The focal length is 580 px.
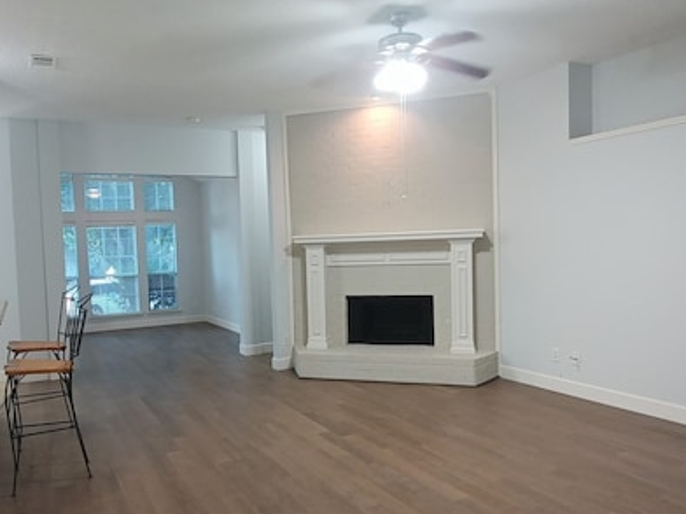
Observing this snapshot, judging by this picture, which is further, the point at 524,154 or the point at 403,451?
the point at 524,154

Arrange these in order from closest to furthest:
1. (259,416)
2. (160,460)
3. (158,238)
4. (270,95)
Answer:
1. (160,460)
2. (259,416)
3. (270,95)
4. (158,238)

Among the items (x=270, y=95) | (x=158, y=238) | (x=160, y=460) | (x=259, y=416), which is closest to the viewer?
(x=160, y=460)

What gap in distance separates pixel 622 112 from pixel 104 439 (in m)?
4.64

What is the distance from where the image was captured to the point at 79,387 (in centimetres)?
541

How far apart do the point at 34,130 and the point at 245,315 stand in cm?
307

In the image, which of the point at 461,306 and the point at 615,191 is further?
the point at 461,306

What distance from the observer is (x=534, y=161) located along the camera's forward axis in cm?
523

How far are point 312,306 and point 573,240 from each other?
241 centimetres

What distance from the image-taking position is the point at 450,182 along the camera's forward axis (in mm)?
5721

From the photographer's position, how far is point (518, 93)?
210 inches

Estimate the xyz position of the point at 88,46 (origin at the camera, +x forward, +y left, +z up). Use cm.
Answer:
(362, 163, 135)

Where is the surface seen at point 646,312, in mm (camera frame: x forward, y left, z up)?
(4452, -2158, -406)

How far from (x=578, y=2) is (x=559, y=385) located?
299 cm

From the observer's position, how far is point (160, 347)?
24.6 ft

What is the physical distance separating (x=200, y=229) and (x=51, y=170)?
4055mm

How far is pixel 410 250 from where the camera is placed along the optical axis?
5.72 meters

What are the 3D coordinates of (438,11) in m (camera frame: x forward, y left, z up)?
(3.47, -0.53, 1.40)

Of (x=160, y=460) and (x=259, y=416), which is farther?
(x=259, y=416)

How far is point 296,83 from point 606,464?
3534mm

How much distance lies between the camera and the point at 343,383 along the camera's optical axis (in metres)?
5.44

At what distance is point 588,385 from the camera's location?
16.0ft

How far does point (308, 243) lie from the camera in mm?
5816
